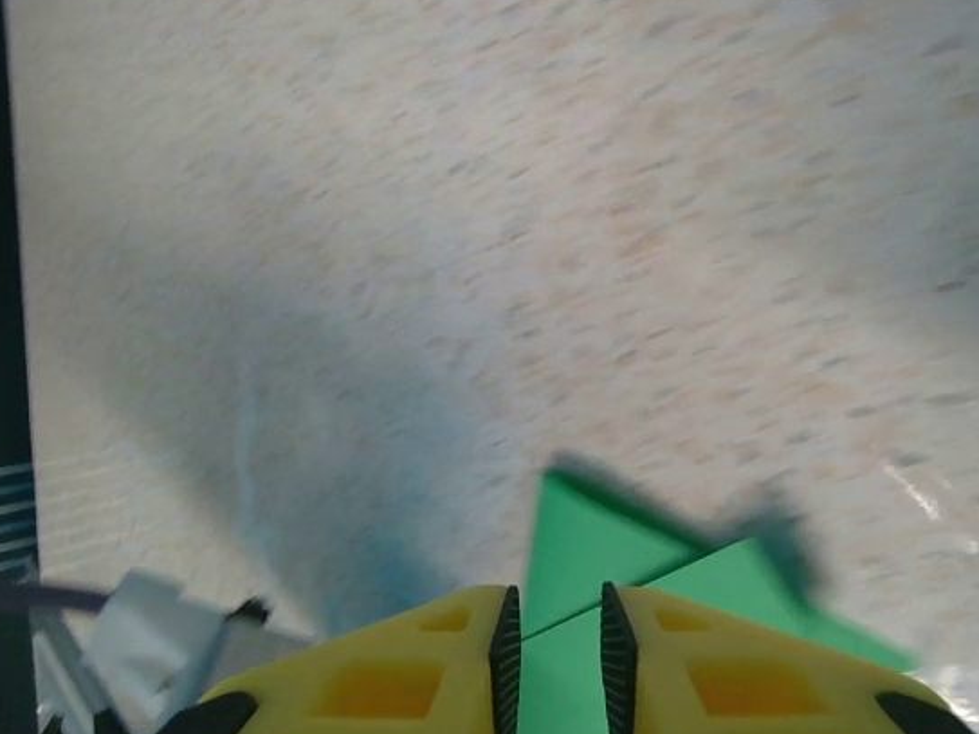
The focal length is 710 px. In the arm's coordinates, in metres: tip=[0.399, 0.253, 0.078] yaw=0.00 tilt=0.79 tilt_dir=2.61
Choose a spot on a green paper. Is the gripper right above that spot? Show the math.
Green paper: pixel (594, 538)
Where the gripper would land: (783, 497)
Gap right in the picture ≈ -0.046 m
Gap up in the picture ≈ -0.017 m
Picture right, in the arm's axes = (cos(yaw), sin(yaw)) = (cos(0.00), sin(0.00)) = (1.000, 0.000)
Picture up, in the arm's axes = (-sin(yaw), cos(yaw)) = (0.000, 1.000)
Move = gap right · picture right + gap up · picture up = -0.046 · (1.000, 0.000) + (-0.017) · (0.000, 1.000) = (-0.046, -0.017) m
Target = tip + move = (0.399, 0.253) + (-0.046, -0.017) = (0.353, 0.236) m
Length of the move = √((-0.046)² + (-0.017)²) = 0.049 m
Lined up (within 0.02 m)? 0.049 ≥ 0.02, so no
